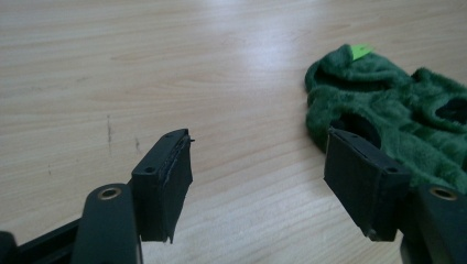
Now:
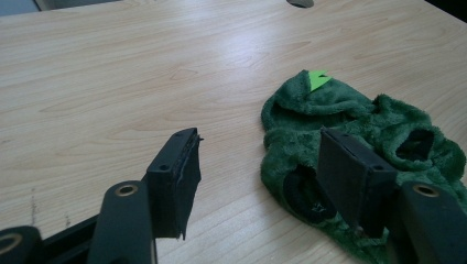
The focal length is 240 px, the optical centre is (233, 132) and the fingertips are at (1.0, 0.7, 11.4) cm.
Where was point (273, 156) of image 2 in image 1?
[317, 108]
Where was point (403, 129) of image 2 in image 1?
[443, 96]
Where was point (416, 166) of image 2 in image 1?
[455, 127]
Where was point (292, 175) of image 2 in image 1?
[337, 121]
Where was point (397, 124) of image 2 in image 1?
[435, 94]
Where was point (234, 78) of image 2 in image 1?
[279, 48]
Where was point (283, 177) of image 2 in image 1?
[328, 123]
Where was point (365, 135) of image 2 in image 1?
[403, 101]
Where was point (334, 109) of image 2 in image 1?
[374, 77]
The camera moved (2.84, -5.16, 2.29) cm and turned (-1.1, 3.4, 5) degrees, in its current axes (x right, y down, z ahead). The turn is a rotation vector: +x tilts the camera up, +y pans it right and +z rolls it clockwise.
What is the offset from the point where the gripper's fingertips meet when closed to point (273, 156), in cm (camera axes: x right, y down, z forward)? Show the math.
In image 1: (317, 108)
Lens distortion: small
Without the rotation = (317, 108) rotated by (1.1, -3.4, -5) degrees = (299, 97)
Disparity in y = 97 - 156 = -59 px
Pixels from centre = 97 - 132 = -35 px
Depth = (focal length * move down - pixels from centre * move ahead) / disparity = (240 * (-5.16) - (-35) * 2.29) / (-59) = (-1238.4 - (-80.15)) / (-59) = -1158.25 / (-59) = 19.6 cm
Right of the camera = (x - centre x) * depth / focal length = (273 - 233) * 19.6 / 240 = 3.3 cm
Down from the camera = (y - centre y) * depth / focal length = (156 - 132) * 19.6 / 240 = 2.0 cm
Offset = (right, down, depth) - fingertips = (3.3, 2.0, 19.6) - (1.0, 0.7, 11.4) = (2.3, 1.3, 8.2) cm
Between the fingers? no
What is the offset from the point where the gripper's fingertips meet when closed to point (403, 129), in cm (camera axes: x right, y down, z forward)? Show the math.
In image 1: (443, 96)
Lens distortion: small
Without the rotation = (443, 96) rotated by (1.1, -3.4, -5) degrees = (416, 76)
Disparity in y = 76 - 129 = -53 px
Pixels from centre = 76 - 132 = -56 px
Depth = (focal length * move down - pixels from centre * move ahead) / disparity = (240 * (-5.16) - (-56) * 2.29) / (-53) = (-1238.4 - (-128.24)) / (-53) = -1110.16 / (-53) = 20.9 cm
Right of the camera: about 15.0 cm
Down from the camera: about -0.3 cm
Offset = (right, down, depth) - fingertips = (15.0, -0.3, 20.9) - (1.0, 0.7, 11.4) = (14.0, -1.0, 9.5) cm
Between the fingers? no
